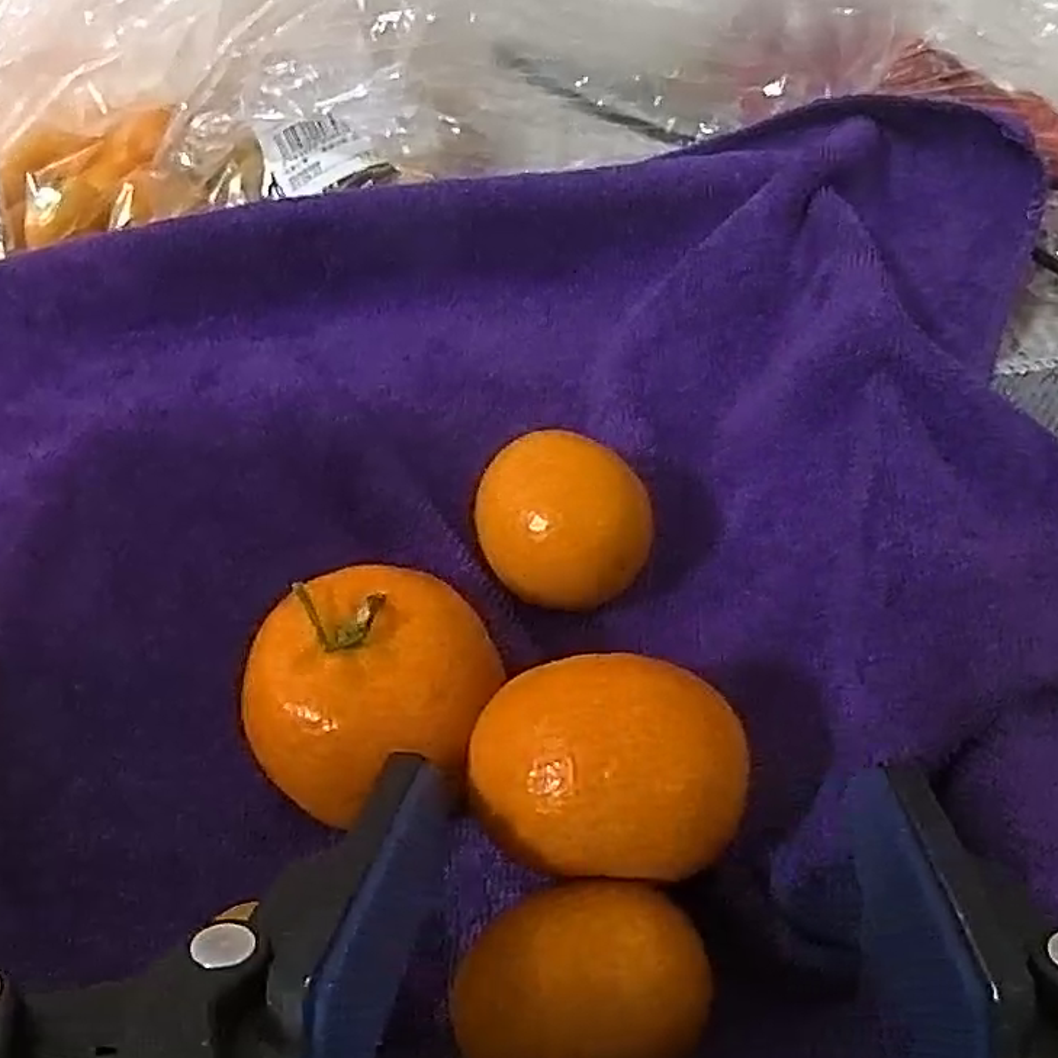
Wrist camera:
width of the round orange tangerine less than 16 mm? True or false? False.
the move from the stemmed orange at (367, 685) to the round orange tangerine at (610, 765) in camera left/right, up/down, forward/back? Right by 35 mm, down by 8 mm and back by 9 mm.
